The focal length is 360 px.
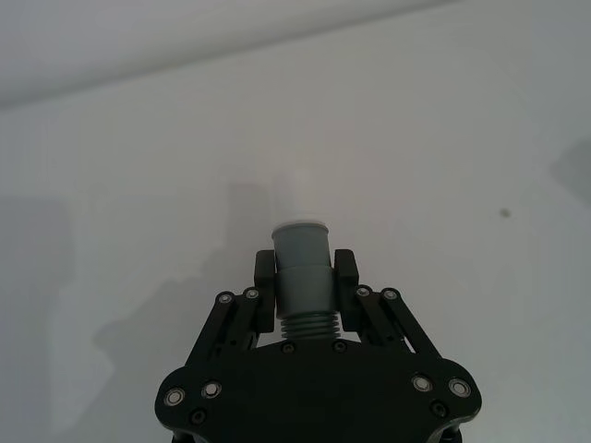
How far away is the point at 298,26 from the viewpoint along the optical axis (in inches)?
10.29

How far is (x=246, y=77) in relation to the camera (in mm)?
241

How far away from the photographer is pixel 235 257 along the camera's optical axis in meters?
0.19

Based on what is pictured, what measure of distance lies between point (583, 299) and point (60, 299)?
296mm

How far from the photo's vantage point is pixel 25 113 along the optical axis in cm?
19.9

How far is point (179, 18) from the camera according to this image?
0.23 meters

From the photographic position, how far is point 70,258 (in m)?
0.18

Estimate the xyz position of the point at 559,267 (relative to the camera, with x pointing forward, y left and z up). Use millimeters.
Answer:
(231, -170, -28)

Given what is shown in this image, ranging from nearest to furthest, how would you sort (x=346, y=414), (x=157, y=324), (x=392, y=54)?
(x=346, y=414) → (x=157, y=324) → (x=392, y=54)

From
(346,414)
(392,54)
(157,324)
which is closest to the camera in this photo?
(346,414)

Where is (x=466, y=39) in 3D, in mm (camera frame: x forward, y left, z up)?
(302, -145, 155)

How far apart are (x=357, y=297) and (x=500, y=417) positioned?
11.6 cm

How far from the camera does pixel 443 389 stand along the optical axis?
0.343ft

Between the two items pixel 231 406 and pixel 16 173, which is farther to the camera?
pixel 16 173

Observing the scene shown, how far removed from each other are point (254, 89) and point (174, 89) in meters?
0.05

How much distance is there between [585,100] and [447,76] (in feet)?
0.42

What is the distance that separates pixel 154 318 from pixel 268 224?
0.249 feet

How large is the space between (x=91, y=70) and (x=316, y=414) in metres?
0.23

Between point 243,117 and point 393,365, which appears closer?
point 393,365

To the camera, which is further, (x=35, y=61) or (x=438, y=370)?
(x=35, y=61)

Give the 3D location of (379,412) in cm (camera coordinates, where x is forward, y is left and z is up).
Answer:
(9.8, -2.3, -5.2)

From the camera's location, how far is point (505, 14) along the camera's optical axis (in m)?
0.32

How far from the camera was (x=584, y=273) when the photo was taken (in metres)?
0.23
